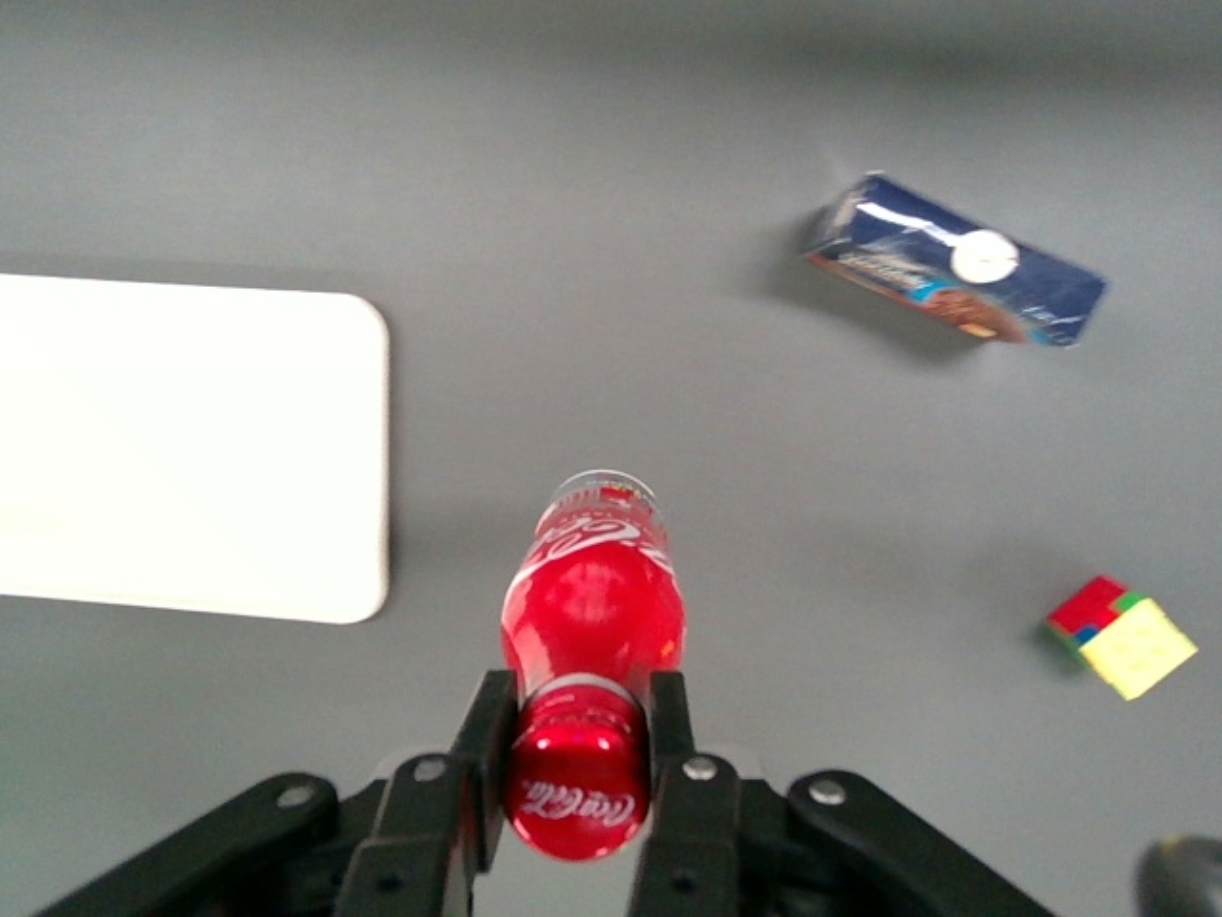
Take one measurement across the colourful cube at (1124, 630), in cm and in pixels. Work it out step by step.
Real size ≈ 6.2 cm
Edge pixels: (1091, 664), (1153, 602)
Apparent size = √((1153 - 1091)² + (664 - 602)²) = 88 px
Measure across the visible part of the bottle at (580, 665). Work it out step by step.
Real size ≈ 4.3 cm
Edge pixels: (510, 665), (676, 665)
Apparent size = 676 - 510 = 166 px
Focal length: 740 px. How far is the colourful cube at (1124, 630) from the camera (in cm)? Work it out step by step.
Depth = focal length × real size / apparent size = 740 × 6.2 / 88 = 52.1 cm
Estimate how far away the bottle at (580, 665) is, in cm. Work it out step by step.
Depth = focal length × real size / apparent size = 740 × 4.3 / 166 = 19.2 cm
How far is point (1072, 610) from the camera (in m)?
0.568
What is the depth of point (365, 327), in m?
0.569
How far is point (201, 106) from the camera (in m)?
0.551
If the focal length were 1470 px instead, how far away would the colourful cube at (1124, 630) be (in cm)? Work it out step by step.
Depth = focal length × real size / apparent size = 1470 × 6.2 / 88 = 103.6 cm
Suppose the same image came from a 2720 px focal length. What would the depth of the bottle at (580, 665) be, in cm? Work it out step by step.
Depth = focal length × real size / apparent size = 2720 × 4.3 / 166 = 70.5 cm
